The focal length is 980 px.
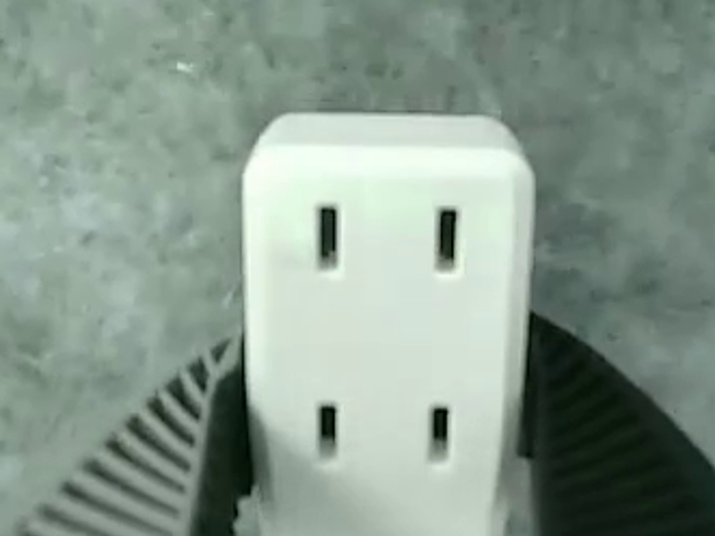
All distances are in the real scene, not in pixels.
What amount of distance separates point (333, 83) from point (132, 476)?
5.4 cm

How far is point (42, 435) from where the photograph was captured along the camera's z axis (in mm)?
138

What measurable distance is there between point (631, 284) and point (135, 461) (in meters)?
0.073

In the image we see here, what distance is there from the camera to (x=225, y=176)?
12.6 cm

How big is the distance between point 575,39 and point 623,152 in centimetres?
1.7

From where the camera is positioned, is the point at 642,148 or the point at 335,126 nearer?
the point at 335,126

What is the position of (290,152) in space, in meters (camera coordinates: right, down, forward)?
(-0.007, -0.012, 0.099)

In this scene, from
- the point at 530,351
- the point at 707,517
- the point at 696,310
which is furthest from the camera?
the point at 696,310

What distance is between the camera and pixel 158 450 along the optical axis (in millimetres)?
99

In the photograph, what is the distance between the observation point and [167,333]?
0.134m

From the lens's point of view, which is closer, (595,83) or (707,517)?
(707,517)

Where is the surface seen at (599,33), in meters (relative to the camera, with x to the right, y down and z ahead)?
(0.031, -0.030, 0.124)

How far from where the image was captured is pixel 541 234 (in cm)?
13.3

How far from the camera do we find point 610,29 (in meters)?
0.124

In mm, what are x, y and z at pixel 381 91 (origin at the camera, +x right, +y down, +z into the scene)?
(3, -22, 124)

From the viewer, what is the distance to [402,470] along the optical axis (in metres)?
0.110

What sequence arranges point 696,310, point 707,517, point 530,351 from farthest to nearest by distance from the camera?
point 696,310, point 530,351, point 707,517

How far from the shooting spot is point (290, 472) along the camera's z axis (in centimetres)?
11.1

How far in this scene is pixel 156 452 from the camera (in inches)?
3.90

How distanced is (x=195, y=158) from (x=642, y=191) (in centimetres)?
6.0

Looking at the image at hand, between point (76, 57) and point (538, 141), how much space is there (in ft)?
0.196

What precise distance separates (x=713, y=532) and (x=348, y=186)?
0.150 feet

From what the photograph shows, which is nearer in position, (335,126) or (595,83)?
(335,126)
